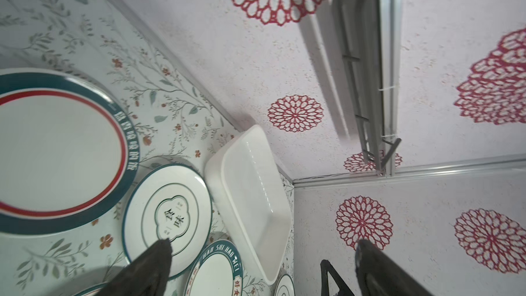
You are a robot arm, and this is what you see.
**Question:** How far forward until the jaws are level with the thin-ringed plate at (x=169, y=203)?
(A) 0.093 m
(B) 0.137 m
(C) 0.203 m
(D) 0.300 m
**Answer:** C

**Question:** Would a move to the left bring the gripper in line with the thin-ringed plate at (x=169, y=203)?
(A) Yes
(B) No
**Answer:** A

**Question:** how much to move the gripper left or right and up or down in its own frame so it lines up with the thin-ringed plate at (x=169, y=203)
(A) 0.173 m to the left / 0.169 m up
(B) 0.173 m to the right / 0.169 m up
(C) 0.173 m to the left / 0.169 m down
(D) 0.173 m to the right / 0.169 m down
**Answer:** C

